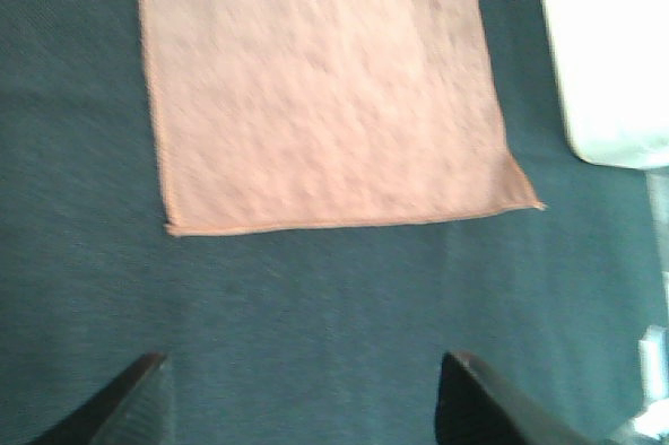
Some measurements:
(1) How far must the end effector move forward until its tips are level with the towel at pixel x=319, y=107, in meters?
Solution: About 0.276 m.
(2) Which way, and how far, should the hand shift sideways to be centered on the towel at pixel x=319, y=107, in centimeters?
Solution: Close to 1.3 cm to the right.
